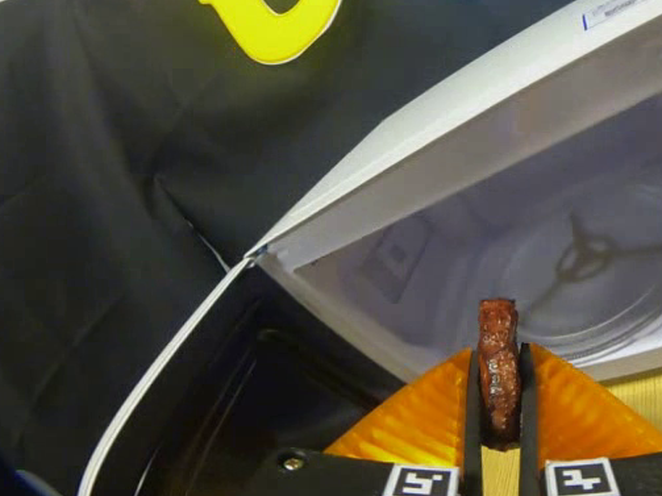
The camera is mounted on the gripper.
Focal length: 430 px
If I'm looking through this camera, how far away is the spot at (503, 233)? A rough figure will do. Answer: Looks like 43 cm.
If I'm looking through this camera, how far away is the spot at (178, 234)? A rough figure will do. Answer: Looks like 100 cm.
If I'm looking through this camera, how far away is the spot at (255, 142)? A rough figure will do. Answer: Looks like 81 cm.
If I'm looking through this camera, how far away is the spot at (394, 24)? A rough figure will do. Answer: Looks like 55 cm.
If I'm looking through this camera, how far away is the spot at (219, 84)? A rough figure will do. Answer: Looks like 78 cm.
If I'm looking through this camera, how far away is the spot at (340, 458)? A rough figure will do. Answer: Looks like 8 cm.
